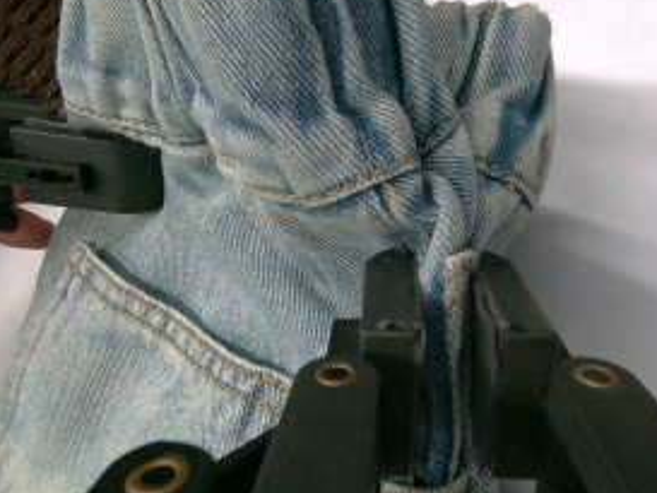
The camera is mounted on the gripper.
Prompt: What depth would a depth sensor at the camera report for the jeans seen at x=441, y=325 in inches?
Response: 3.4

Prompt: What's the range from the camera to point x=318, y=140 in inches?
Response: 3.4

Prompt: Looking at this photo, is point x=237, y=272 farther from the camera than point x=140, y=186?
Response: No

Prompt: camera to point x=326, y=85 distance pls
I need it in inches.
Response: 3.3

Prompt: Checking: how far is point x=273, y=333 from my camera right now in inches?
Response: 5.0

Prompt: At what distance from the camera does point x=253, y=42 appear in inches?
Response: 3.3

Prompt: the camera and point x=352, y=224 less than 2 inches apart?
Response: No

Prompt: What's the distance between the jeans seen at x=441, y=325 and point x=253, y=42 in inches?
Response: 2.1

